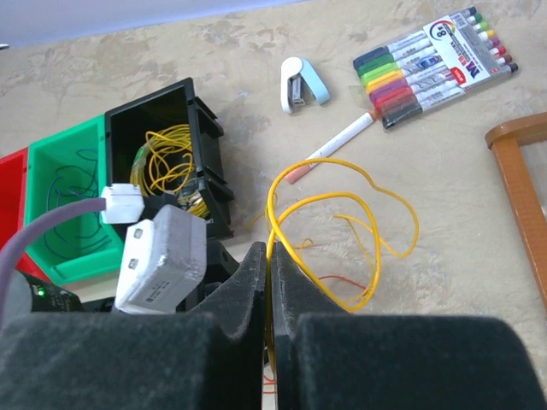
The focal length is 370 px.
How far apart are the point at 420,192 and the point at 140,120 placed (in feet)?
1.101

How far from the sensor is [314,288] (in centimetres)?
9.6

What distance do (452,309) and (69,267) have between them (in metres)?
0.421

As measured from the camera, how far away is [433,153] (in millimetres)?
384

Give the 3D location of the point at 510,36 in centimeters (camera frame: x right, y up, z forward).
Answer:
(25.3, 18.0, 39.5)

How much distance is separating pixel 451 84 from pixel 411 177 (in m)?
0.107

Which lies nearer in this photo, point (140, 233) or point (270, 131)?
point (140, 233)

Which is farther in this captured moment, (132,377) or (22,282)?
(22,282)

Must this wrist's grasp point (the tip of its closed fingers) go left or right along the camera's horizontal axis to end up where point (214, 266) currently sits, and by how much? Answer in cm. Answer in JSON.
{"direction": "left", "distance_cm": 3.6}

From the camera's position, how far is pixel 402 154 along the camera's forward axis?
0.395 metres

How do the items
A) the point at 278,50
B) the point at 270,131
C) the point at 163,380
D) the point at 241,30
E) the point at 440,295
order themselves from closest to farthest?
1. the point at 163,380
2. the point at 440,295
3. the point at 270,131
4. the point at 278,50
5. the point at 241,30

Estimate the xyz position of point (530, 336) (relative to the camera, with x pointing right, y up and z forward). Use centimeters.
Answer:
(21.8, -11.2, 31.1)

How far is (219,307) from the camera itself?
0.082 m

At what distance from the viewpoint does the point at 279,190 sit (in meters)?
0.430

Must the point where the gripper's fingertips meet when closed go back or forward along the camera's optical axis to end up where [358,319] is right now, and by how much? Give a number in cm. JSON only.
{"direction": "back", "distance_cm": 11.5}

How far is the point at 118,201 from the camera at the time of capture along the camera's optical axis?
0.655 feet

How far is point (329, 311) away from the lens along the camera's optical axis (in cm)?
8.0

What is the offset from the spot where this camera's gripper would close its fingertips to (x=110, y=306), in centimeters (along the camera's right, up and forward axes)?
(-11.0, -5.2, 10.2)

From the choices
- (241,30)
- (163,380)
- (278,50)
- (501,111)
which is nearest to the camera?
(163,380)

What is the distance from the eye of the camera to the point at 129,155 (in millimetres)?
450

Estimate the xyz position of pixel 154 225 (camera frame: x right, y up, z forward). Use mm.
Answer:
(-59, -10, 183)

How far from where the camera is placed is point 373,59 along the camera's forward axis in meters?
0.425

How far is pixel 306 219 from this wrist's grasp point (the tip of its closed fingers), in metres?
0.261

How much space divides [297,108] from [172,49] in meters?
0.240

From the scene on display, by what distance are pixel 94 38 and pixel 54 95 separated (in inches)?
4.63

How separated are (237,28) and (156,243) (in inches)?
17.46

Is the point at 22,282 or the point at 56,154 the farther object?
the point at 56,154
